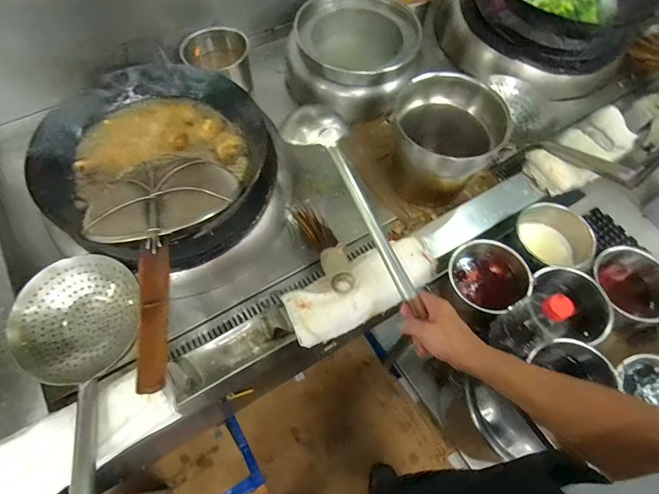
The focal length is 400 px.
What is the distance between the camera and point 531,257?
33.52 inches

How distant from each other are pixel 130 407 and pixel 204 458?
32.44 inches

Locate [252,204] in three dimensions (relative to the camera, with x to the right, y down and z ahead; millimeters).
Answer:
(-165, -91, 862)

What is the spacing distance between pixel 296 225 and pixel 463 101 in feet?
1.553

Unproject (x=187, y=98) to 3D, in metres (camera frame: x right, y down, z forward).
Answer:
(-0.321, -0.335, 0.909)

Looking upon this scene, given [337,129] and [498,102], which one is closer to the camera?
[337,129]

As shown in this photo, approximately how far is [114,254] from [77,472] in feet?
1.235

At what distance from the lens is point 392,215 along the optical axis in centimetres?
101.3

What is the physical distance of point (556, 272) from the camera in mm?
842

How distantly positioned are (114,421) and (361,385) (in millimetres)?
1049

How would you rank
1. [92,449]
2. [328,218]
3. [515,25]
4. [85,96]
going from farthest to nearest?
[515,25], [328,218], [85,96], [92,449]

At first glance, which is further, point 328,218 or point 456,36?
point 456,36

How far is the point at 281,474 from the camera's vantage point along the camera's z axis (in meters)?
1.463

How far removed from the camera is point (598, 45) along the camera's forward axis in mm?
1231

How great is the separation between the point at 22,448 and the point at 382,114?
1060 millimetres

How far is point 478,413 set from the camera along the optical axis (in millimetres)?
1093

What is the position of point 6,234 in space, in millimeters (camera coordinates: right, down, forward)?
(-736, -30, 915)

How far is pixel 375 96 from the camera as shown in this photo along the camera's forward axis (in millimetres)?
1091

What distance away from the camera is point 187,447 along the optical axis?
1383 mm

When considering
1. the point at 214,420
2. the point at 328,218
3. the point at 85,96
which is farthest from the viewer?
the point at 214,420

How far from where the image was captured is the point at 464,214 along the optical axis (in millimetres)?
959

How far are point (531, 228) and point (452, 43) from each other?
0.707 metres

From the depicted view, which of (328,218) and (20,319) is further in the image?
(328,218)
